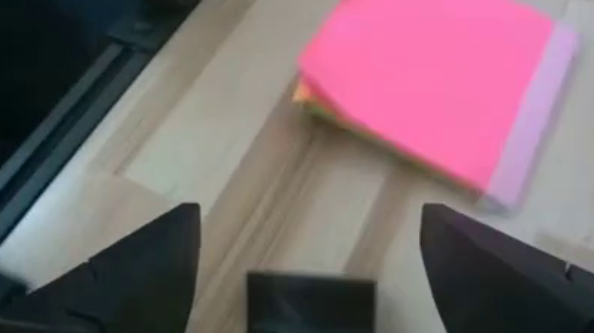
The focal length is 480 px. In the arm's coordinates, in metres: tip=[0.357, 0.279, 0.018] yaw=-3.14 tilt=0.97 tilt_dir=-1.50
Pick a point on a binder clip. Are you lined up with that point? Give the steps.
Binder clip: at (312, 312)
Where the gripper would land if lowered straight down: (315, 268)
Error right in the image ~ -0.001 m
Error up in the image ~ -0.014 m
Image right, in the arm's axes = (cos(yaw), sin(yaw)) = (cos(-3.14), sin(-3.14)) = (-1.000, -0.002)
Image up, in the arm's axes = (-sin(yaw), cos(yaw)) = (0.002, -1.000)
Move = error right * image right + error up * image up = -0.001 * (-1.000, -0.002) + (-0.014) * (0.002, -1.000) = (0.001, 0.014) m
New position = tip + move = (0.357, 0.279) + (0.001, 0.014) = (0.358, 0.293) m
Distance to move = sqrt(0.001**2 + 0.014**2) = 0.014 m
Lined up (within 0.02 m)? 0.014 < 0.02, so yes
